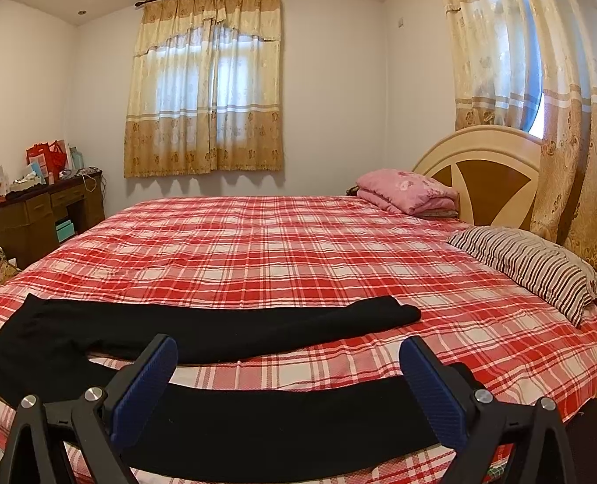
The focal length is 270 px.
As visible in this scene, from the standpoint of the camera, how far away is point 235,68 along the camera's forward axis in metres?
2.004

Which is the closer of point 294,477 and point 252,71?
point 294,477

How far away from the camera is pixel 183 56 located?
1882 millimetres

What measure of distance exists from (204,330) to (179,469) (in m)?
0.249

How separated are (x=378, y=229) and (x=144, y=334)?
0.909 meters

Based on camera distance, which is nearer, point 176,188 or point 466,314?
point 466,314

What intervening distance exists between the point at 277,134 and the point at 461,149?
154.4cm

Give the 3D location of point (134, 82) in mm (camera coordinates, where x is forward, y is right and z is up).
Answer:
(1874, -1520, 1561)

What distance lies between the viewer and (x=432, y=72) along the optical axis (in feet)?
4.876

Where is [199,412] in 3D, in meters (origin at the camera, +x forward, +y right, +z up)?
(0.262, -0.118, -0.205)

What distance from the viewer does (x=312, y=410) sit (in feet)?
0.902

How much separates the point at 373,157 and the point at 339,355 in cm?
239.3

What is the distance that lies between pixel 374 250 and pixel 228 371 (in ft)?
1.996

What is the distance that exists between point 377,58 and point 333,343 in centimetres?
271.9

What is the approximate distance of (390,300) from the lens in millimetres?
528

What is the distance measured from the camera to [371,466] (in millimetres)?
191

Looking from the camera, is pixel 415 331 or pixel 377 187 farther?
pixel 377 187

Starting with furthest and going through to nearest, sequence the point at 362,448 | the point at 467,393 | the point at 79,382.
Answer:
the point at 79,382, the point at 362,448, the point at 467,393

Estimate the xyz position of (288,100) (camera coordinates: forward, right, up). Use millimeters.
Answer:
(2201, -80, 1289)

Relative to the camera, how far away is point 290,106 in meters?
2.220

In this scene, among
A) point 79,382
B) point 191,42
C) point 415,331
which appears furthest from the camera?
point 191,42

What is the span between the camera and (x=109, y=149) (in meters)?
2.074

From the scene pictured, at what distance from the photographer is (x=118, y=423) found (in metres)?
0.054
